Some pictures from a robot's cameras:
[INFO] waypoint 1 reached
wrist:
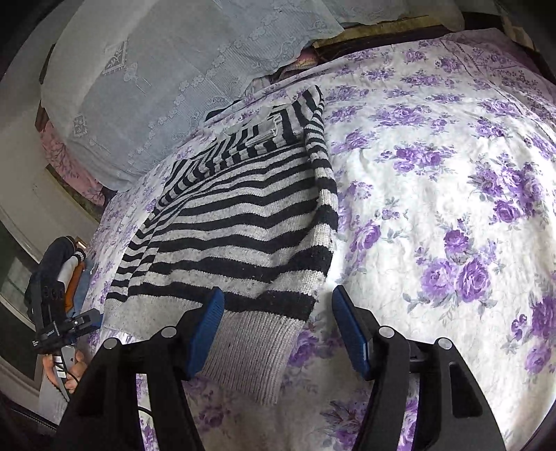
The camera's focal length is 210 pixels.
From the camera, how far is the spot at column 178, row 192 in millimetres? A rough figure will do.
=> The camera is 367mm from the spot at column 178, row 192.
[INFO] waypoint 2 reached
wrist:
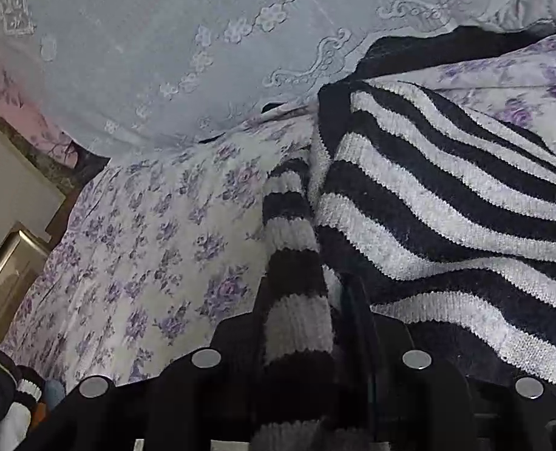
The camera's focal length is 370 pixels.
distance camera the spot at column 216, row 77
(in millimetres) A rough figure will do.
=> The camera is 606mm from the spot at column 216, row 77.
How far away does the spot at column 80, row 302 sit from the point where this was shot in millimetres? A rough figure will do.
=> Maybe 633mm.
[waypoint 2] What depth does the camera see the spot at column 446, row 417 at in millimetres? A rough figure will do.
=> Roughly 62mm.
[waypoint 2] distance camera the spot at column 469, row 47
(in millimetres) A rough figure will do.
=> Maybe 376mm.
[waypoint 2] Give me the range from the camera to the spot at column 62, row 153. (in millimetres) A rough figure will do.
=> The depth is 1263mm.
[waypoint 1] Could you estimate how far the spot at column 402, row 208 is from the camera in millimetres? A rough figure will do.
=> I'd estimate 124mm.
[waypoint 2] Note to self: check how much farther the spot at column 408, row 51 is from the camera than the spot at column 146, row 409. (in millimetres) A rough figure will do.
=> Roughly 355mm farther from the camera.
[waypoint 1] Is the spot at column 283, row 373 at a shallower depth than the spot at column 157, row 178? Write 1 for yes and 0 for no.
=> 1
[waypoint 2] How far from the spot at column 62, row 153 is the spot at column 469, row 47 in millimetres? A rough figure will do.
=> It comes to 1396mm.
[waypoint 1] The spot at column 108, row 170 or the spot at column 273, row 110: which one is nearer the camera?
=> I'd say the spot at column 273, row 110.
